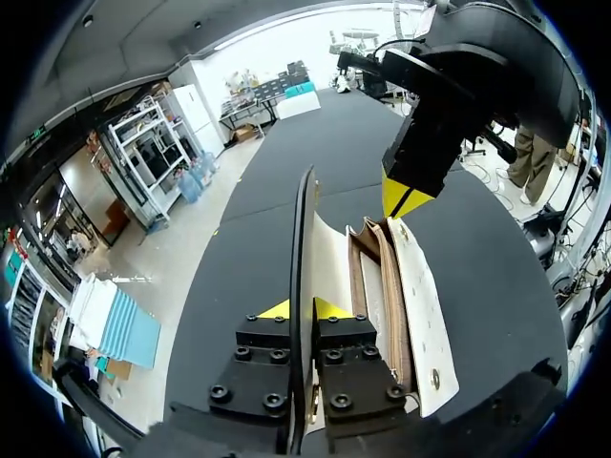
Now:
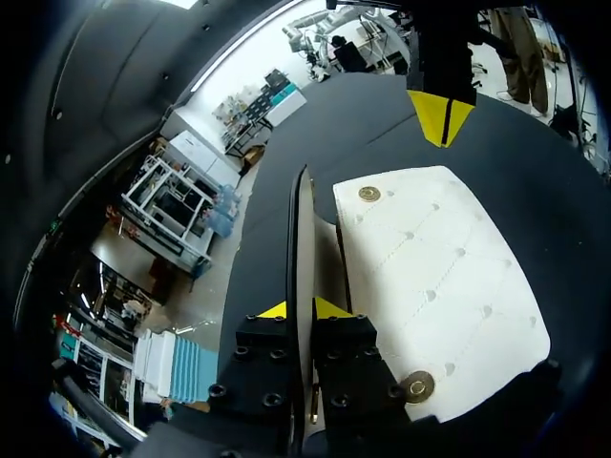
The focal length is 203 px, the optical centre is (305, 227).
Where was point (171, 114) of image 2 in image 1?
[185, 64]
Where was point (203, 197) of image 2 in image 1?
[183, 156]
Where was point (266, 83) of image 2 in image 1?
[286, 70]
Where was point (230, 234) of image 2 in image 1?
[196, 201]
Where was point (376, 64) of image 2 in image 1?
[395, 94]
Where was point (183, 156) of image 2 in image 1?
[180, 109]
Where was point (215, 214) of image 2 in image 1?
[188, 176]
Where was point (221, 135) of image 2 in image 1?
[222, 102]
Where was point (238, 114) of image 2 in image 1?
[246, 88]
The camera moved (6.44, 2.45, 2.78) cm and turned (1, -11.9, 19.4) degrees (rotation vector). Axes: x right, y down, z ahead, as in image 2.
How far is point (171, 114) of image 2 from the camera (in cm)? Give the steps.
In image 1: (185, 64)
Lens distortion: too large to triangulate
Depth by eye ≈ 418.5 cm
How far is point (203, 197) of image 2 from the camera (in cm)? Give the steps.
In image 1: (183, 156)
Lens distortion: too large to triangulate
Depth by eye ≈ 386.5 cm
